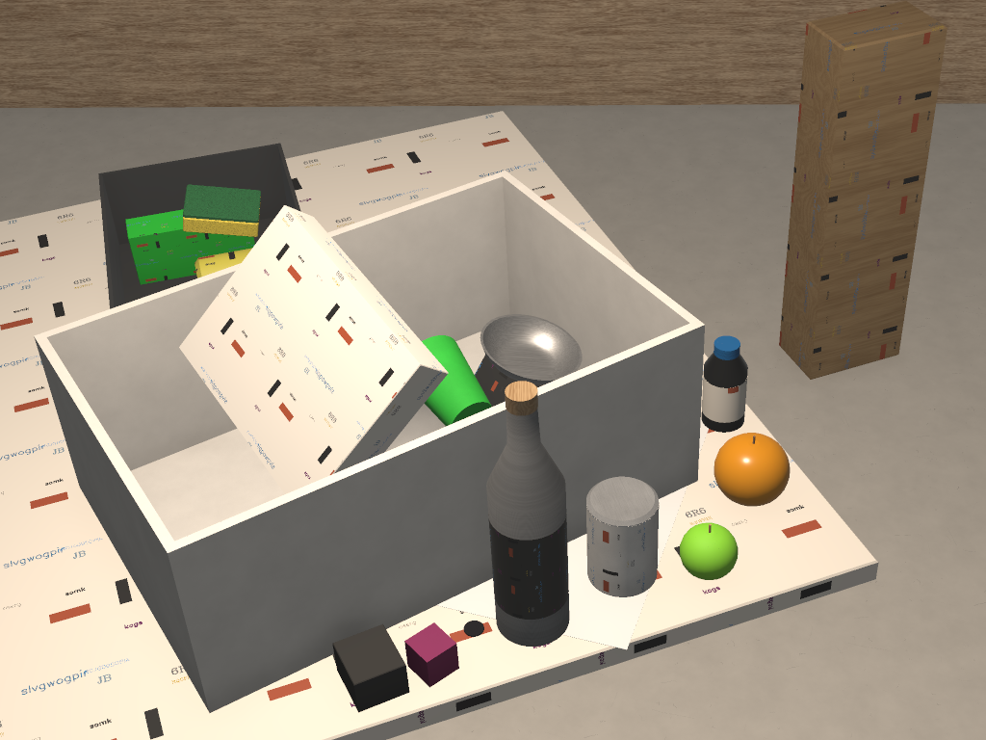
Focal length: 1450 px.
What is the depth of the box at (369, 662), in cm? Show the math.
Physical size ≈ 7.1 cm
Edge pixels: (358, 634), (384, 701)
Apparent size = sqrt((384 - 358)^2 + (701 - 634)^2) = 72 px
Distance = focal length * physical size / apparent size = 1450 * 7.1 / 72 = 143.0 cm
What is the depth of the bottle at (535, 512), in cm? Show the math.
Physical size ≈ 7.3 cm
Edge pixels: (488, 514), (565, 512)
Apparent size = sqrt((565 - 488)^2 + (514 - 512)^2) = 77 px
Distance = focal length * physical size / apparent size = 1450 * 7.3 / 77 = 137.5 cm
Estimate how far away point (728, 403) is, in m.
1.692
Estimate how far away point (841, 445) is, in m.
2.784
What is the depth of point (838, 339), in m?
2.905
